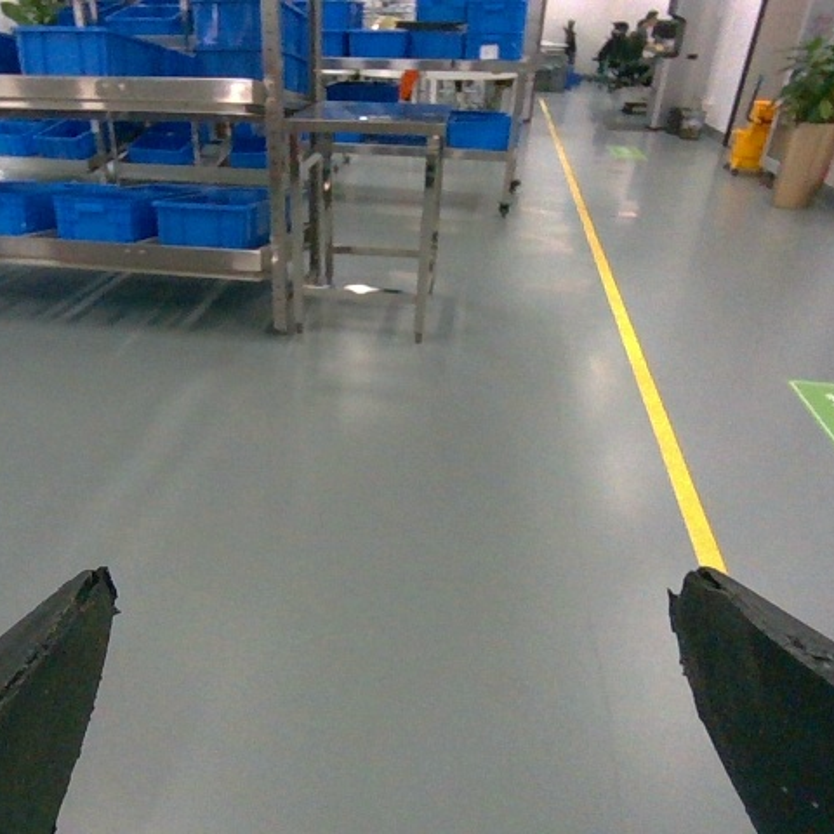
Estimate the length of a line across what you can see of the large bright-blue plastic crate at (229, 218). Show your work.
True span ≈ 39.6 cm
Edge pixels: (158, 218), (270, 218)
Apparent span = 270 - 158 = 112 px
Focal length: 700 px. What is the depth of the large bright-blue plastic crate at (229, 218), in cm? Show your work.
Distance = focal length × true span / apparent span = 700 × 39.6 / 112 = 247.5 cm
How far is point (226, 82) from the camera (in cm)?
214.0
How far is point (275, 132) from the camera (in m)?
2.29
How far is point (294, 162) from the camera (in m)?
2.40
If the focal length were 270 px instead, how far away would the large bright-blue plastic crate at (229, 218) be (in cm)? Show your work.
Distance = focal length × true span / apparent span = 270 × 39.6 / 112 = 95.5 cm
